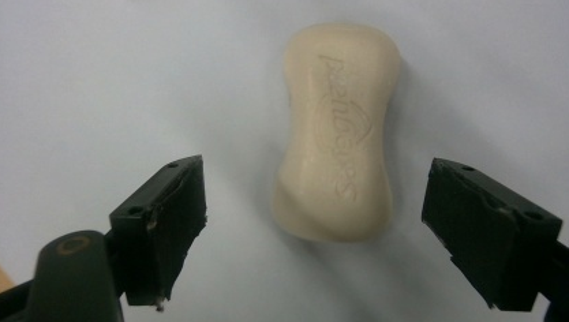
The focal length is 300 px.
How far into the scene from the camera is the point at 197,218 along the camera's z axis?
3.60 inches

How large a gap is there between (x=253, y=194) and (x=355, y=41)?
0.08 metres

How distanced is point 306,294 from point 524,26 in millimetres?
169

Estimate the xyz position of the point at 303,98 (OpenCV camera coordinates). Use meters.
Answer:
(0.008, -0.025, 0.120)

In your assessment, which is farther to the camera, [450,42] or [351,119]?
[450,42]

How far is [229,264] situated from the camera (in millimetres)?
147

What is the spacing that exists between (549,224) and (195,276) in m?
0.14

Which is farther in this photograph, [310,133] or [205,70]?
[205,70]

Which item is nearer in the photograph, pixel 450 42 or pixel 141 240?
pixel 141 240

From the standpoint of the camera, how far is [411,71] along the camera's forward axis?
14.7 cm

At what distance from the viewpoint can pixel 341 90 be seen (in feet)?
0.38

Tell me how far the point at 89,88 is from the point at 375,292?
0.18 m

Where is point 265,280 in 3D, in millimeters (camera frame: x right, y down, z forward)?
(-9, 59, 145)

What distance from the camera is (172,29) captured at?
15.6 cm

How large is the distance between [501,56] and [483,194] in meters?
0.11

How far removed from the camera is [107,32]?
158mm

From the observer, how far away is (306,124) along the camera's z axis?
0.12 m

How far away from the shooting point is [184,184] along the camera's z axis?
3.24 inches

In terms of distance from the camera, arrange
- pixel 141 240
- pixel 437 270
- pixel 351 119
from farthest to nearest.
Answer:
pixel 437 270 → pixel 351 119 → pixel 141 240

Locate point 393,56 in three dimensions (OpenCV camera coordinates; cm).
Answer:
(4.5, -4.3, 12.1)

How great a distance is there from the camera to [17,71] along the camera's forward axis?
0.16 meters

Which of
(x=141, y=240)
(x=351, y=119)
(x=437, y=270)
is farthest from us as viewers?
(x=437, y=270)

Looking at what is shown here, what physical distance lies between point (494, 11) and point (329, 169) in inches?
4.74
